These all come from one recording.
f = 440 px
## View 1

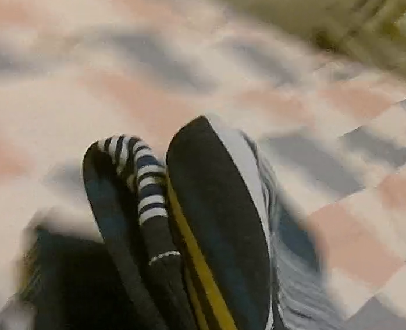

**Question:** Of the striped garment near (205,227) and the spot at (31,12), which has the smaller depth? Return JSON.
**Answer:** {"estimate": "striped garment near (205,227)"}

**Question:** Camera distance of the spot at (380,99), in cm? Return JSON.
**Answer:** {"estimate_cm": 87.9}

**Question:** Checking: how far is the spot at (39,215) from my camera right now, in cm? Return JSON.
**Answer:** {"estimate_cm": 27.9}

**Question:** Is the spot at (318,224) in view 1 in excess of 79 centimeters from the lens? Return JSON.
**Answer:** {"estimate": false}

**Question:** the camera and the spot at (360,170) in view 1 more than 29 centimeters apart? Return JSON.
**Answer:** {"estimate": true}

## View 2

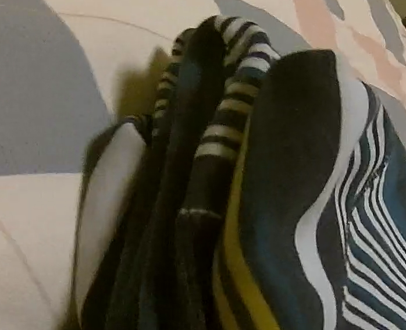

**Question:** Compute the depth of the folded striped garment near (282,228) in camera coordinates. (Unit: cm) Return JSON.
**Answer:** {"estimate_cm": 9.5}

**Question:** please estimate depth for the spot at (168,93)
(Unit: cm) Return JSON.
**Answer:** {"estimate_cm": 14.2}

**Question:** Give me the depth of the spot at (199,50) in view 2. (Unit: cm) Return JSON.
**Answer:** {"estimate_cm": 14.0}

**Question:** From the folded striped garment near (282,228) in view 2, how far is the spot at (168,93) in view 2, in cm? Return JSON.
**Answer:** {"estimate_cm": 6.6}

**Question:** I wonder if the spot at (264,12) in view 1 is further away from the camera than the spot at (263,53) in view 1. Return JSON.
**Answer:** {"estimate": true}

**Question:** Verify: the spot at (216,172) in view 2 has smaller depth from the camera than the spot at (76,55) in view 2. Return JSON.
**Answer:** {"estimate": true}

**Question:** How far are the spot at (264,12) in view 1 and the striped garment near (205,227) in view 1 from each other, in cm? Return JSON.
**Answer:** {"estimate_cm": 195.2}

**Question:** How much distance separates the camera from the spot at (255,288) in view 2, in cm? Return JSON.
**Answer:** {"estimate_cm": 8.9}

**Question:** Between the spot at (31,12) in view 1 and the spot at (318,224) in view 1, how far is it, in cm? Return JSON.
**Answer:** {"estimate_cm": 41.9}

